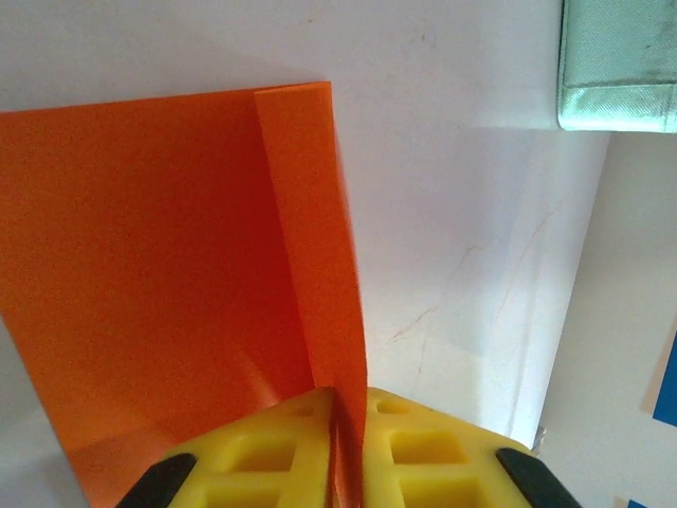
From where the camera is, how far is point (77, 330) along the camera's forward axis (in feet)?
0.28

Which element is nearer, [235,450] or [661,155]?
[235,450]

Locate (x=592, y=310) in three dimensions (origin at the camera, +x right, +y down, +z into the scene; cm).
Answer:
(38.1, 8.6, 61.9)

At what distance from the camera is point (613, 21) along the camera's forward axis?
27.5 cm

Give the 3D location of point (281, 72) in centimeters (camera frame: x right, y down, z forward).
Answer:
(-1.6, -5.0, 11.5)

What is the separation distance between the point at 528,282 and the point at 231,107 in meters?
0.34

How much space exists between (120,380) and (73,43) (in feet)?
0.23

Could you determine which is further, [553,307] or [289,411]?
[553,307]

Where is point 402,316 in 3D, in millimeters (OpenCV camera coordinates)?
(31, 31, 201)

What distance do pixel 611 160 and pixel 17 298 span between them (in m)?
0.72

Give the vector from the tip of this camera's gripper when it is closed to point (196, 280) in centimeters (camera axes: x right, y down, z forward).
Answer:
(-3.7, -2.8, 1.0)

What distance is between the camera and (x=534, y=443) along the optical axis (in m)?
0.65

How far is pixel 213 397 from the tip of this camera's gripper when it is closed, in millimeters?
43

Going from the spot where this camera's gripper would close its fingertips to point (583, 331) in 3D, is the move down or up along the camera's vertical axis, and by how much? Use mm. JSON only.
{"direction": "down", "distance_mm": 84}

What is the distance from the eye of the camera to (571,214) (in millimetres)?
464

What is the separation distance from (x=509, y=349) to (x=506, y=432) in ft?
0.42

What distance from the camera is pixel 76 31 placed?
77 millimetres

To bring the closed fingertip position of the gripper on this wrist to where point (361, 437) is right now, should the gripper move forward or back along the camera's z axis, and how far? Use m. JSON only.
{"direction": "back", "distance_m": 0.023}

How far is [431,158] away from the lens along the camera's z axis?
19.1 centimetres

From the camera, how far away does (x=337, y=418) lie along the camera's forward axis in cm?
8.2

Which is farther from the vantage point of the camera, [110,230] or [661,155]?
[661,155]

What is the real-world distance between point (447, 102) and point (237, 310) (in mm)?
139

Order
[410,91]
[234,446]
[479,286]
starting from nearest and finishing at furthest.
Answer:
[234,446], [410,91], [479,286]

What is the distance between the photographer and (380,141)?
157mm

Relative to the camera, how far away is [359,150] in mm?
149

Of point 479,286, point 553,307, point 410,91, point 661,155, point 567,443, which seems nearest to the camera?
point 410,91

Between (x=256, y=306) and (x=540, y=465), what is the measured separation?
3.18 inches
